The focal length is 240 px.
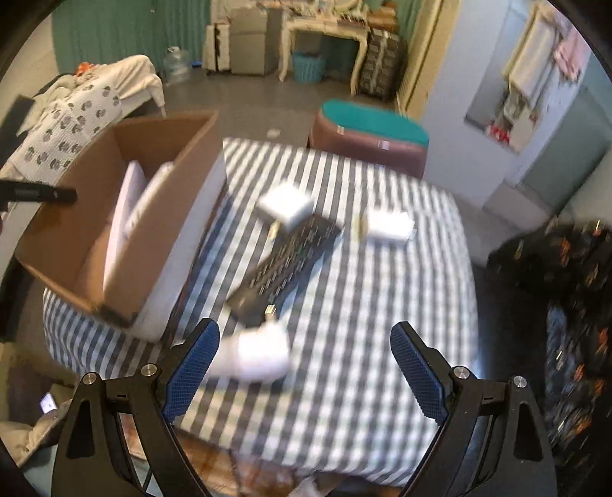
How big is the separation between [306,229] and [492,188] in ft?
4.514

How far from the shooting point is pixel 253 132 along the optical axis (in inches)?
49.11

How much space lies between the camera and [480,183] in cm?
102.5

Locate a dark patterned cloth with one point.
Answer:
(555,287)

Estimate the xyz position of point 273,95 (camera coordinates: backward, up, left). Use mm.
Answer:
(-1597, 1327, 262)

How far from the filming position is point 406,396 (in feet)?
0.612

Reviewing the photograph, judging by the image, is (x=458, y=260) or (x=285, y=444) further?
(x=458, y=260)

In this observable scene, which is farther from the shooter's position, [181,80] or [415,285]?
[181,80]

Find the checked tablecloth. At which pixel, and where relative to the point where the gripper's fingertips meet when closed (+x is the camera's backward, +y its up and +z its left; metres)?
(363,306), offset (-0.104, -0.014, -0.059)

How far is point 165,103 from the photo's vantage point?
1512mm

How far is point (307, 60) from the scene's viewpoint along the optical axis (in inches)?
64.05

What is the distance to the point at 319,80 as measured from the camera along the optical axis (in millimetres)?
1857

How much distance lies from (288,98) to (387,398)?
1.996 metres

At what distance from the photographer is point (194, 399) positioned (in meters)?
0.168

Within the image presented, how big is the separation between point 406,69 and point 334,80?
31.62 inches

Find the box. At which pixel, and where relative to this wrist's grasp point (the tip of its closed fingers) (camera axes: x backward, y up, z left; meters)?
[126, 214], offset (-0.078, 0.084, 0.203)

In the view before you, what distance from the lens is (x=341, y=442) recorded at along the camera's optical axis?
161 mm

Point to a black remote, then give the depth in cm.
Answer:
(287,268), 22.9 cm

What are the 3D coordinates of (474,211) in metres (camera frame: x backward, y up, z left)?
(-1.140, 0.277, -1.023)

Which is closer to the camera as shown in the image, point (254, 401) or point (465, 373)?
point (465, 373)

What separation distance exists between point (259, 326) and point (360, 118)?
582 mm
